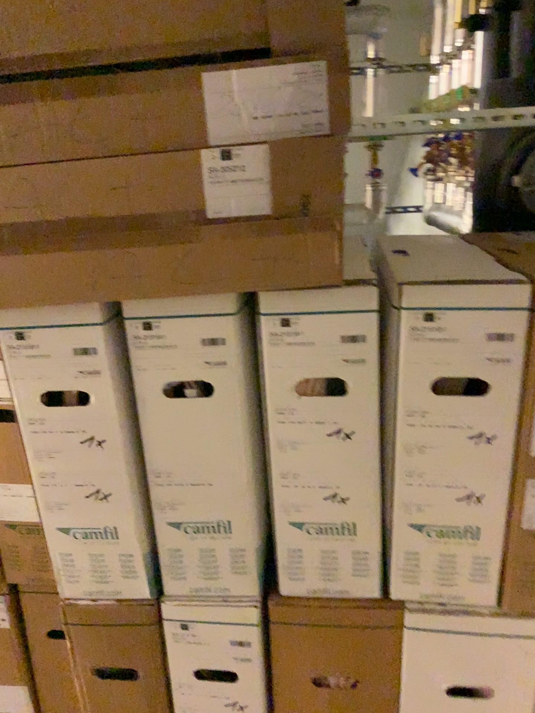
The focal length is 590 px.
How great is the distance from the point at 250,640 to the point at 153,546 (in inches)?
10.7

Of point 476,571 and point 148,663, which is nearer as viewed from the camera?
point 476,571

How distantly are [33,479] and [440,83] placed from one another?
2.83 m

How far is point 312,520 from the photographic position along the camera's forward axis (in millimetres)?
1106

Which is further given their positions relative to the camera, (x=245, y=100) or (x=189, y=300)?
(x=189, y=300)

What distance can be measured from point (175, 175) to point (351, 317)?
0.36 m

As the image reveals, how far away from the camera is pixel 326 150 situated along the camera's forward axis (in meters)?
0.85

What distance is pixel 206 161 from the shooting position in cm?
86

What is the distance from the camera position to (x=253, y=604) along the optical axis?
1161 mm

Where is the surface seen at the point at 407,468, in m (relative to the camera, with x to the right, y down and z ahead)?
(0.25, 0.21, 1.05)

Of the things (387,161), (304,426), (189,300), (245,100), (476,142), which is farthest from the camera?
(387,161)

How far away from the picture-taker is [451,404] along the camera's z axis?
1006 millimetres

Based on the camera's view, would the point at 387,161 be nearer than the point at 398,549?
No

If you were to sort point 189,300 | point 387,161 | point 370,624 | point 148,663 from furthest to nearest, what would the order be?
point 387,161, point 148,663, point 370,624, point 189,300

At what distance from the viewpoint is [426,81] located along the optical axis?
10.2ft

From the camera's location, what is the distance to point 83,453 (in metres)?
1.10

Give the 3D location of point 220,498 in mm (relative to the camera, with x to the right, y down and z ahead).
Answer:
(-86, 279, 1105)

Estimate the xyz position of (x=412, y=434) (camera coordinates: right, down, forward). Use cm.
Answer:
(25, 15, 103)

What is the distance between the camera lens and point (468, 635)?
1103mm

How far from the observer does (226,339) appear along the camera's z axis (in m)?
1.01

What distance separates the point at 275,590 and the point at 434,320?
637mm

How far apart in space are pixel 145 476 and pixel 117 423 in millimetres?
129

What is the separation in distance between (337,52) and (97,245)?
1.46 ft
